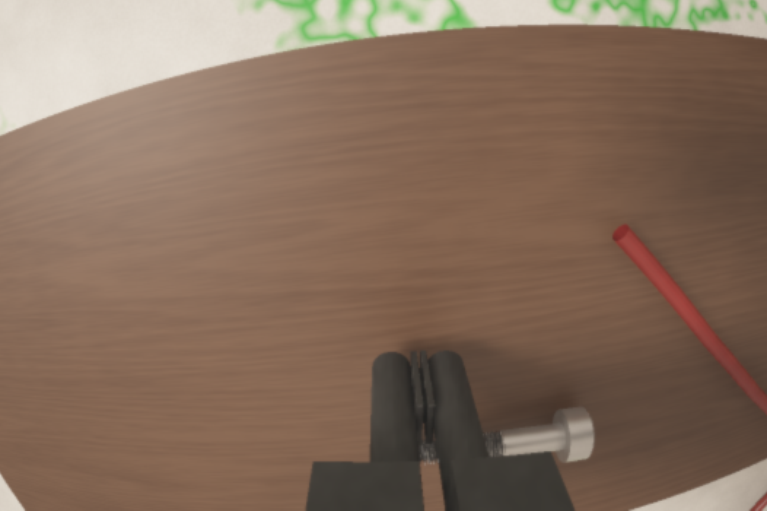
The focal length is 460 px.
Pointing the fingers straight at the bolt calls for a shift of 2 inches right and 1 inch down.
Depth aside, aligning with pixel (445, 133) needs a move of 0 inches right and 3 inches up.
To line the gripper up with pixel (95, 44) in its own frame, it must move 4 inches up.
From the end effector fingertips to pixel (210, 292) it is 3 inches.
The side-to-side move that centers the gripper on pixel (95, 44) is 4 inches left.
